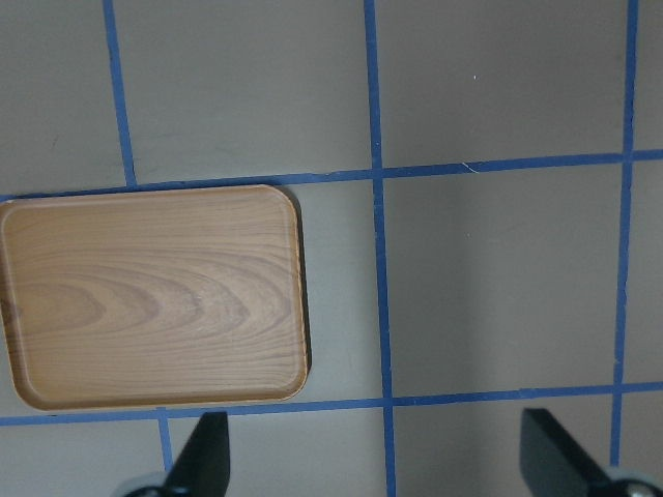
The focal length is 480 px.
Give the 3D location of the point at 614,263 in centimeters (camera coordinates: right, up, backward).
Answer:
(28.1, -1.6, -48.3)

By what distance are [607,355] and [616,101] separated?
256 millimetres

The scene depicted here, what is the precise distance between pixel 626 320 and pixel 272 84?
0.429 metres

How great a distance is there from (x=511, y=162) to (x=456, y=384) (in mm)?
236

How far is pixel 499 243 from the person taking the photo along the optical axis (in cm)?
48.1

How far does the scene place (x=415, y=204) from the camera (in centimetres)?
47.6

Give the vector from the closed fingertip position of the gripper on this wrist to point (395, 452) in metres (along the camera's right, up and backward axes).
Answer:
(0.053, -0.166, -0.362)

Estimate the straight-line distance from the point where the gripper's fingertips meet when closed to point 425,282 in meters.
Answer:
0.339

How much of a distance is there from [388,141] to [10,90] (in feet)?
1.210

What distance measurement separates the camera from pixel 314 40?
45.1 cm

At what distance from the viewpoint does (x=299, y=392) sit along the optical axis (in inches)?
20.10

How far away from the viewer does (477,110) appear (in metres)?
0.459

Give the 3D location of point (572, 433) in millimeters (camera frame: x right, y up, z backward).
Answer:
(255, -200, -515)

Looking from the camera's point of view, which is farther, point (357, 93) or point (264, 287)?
point (264, 287)

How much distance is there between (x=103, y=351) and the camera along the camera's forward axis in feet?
1.654

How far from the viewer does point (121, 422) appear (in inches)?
20.43

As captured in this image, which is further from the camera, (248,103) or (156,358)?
(156,358)

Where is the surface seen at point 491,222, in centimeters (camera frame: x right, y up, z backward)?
(15.5, 2.5, -47.7)

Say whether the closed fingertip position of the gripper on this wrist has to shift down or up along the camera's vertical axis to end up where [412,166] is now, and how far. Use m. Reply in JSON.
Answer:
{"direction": "up", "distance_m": 0.138}

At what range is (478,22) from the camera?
1.462 ft

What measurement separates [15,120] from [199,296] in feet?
0.810

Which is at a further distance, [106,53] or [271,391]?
[271,391]

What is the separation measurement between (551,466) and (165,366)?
1.489 feet

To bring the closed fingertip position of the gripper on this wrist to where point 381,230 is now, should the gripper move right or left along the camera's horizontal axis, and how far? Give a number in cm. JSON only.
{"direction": "right", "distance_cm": 3.4}

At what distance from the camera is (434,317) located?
495 millimetres
